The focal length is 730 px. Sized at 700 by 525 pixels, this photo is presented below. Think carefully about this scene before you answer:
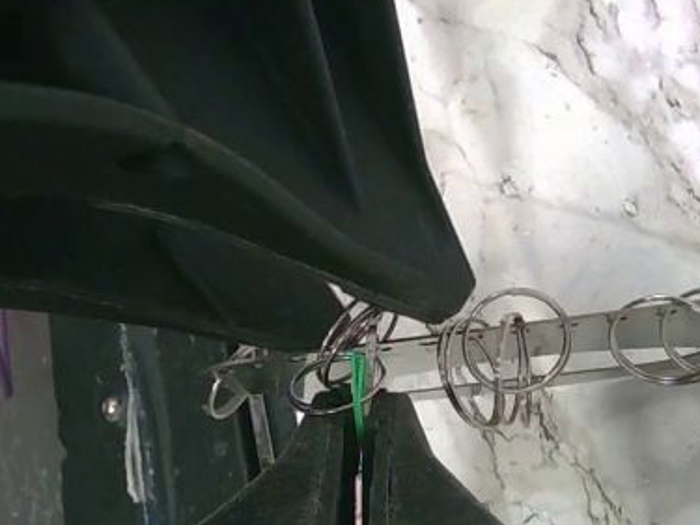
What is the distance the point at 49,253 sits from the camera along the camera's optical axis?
0.418ft

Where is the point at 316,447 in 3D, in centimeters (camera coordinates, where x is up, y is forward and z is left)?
(-2.7, 10.7, 0.5)

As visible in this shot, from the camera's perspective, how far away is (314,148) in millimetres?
119

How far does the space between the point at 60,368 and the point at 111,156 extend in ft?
1.15

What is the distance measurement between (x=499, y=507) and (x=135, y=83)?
0.634 feet

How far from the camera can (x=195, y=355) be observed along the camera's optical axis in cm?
34.1

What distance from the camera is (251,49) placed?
11.4 centimetres

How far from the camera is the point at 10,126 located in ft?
0.23

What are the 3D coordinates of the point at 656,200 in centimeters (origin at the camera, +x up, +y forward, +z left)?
(1.9, 22.5, -9.6)

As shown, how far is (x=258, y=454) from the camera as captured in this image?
31.3 centimetres

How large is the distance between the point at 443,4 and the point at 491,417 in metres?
0.17

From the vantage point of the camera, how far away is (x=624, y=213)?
230 millimetres

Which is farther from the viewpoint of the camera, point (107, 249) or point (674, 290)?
point (674, 290)

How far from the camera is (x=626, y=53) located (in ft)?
0.80

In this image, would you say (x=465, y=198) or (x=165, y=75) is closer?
(x=165, y=75)

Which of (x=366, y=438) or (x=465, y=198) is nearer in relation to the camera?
(x=366, y=438)

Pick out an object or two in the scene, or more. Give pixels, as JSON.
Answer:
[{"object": "keyring", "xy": [618, 339]}]

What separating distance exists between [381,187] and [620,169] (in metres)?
0.13
